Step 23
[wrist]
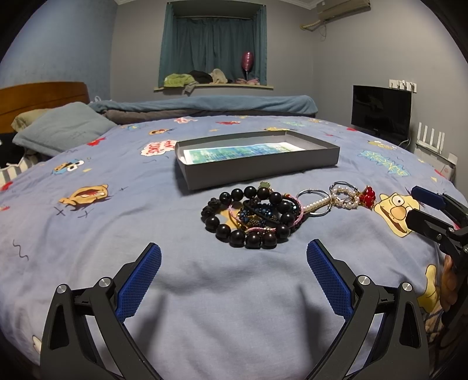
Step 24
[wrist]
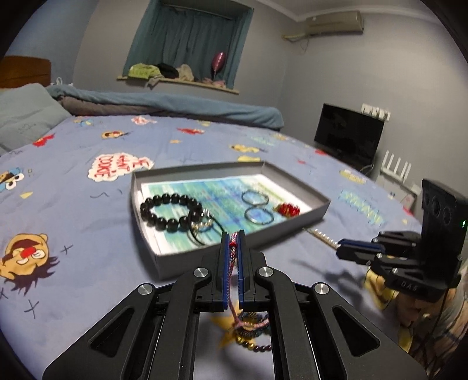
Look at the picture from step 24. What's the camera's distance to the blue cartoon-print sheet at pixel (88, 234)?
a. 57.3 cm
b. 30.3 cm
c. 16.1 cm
c. 16.1 cm

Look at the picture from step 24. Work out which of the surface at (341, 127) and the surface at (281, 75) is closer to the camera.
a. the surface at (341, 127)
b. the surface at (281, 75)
a. the surface at (341, 127)

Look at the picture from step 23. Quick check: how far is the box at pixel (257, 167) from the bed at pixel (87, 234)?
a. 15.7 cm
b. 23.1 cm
b. 23.1 cm

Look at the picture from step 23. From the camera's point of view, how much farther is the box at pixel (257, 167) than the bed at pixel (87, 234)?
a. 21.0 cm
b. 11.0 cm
b. 11.0 cm

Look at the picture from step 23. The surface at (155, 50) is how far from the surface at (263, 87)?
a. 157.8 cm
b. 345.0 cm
a. 157.8 cm

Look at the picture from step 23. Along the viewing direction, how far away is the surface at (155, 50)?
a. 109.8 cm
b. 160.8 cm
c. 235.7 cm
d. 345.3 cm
b. 160.8 cm

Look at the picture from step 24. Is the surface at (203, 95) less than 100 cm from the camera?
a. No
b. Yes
a. No

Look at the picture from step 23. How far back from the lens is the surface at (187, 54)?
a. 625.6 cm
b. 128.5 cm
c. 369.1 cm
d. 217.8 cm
d. 217.8 cm

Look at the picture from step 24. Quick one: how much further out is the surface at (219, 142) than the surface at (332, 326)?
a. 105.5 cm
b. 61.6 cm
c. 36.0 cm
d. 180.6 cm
b. 61.6 cm

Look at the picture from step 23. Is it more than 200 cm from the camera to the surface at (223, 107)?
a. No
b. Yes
a. No

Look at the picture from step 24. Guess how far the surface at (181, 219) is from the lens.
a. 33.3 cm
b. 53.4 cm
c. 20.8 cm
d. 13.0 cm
c. 20.8 cm

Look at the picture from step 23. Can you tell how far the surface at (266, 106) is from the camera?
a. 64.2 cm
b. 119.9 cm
b. 119.9 cm

